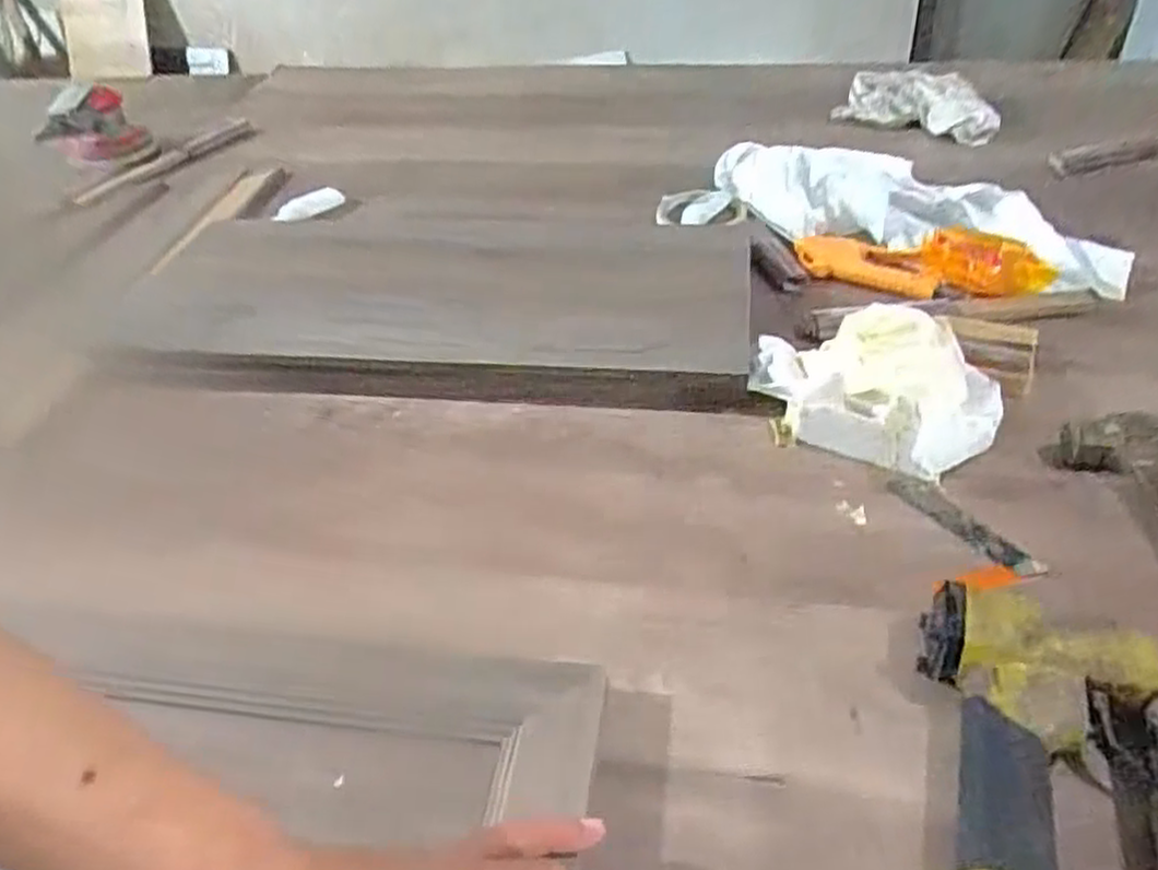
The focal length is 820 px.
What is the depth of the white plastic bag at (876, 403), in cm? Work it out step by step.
Endpoints: (756, 345), (1002, 419)
Actual size ≈ 17.7 cm
Apparent size = √((1002 − 756)² + (419 − 345)²) = 257 px
Distance from the camera = focal length × actual size ÷ apparent size = 820 × 17.7 ÷ 257 = 56.5 cm
